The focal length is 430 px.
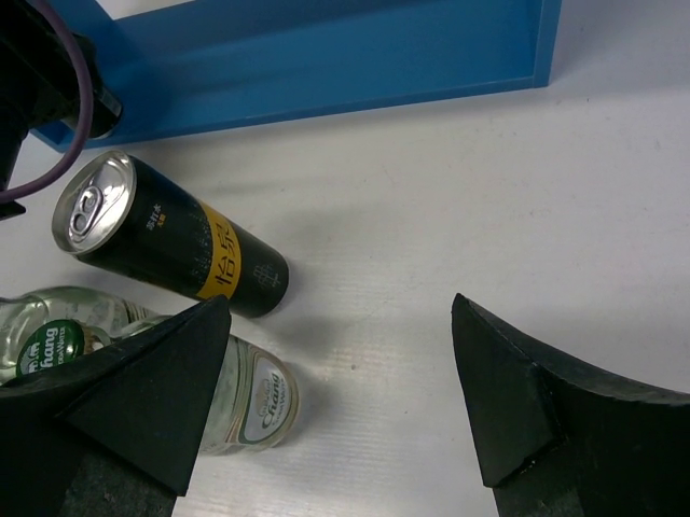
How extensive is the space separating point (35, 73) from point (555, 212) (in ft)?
1.311

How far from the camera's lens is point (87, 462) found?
72 millimetres

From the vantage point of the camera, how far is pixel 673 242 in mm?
261

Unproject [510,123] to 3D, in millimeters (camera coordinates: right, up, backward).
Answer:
(122, 104, -328)

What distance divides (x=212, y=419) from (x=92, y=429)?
127mm

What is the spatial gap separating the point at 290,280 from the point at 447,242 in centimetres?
12.1

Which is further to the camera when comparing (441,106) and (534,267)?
(441,106)

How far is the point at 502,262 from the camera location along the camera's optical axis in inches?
11.27

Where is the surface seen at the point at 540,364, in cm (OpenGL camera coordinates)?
(3.8, -2.2, -8.6)

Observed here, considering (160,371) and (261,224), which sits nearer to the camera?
(160,371)

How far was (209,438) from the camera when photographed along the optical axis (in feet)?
0.644

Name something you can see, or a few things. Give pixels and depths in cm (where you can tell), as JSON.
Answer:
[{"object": "can", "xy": [173, 248], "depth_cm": 21.4}, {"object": "clear bottle", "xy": [243, 399]}]

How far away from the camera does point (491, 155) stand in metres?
0.322

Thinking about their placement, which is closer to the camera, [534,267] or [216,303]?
[216,303]

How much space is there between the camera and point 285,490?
10.44 inches

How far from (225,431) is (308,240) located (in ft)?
0.548

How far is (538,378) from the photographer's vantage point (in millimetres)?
79

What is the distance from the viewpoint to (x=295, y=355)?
300 mm
